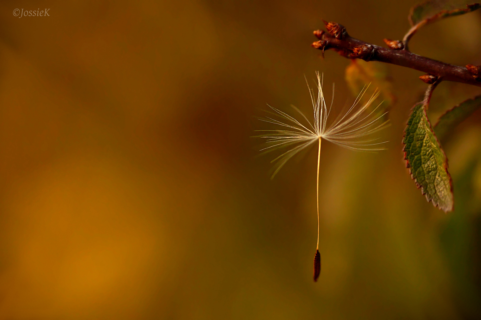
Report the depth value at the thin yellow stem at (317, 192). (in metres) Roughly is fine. Roughly 0.03 metres.
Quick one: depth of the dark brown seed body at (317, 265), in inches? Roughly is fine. That's 1 inch.
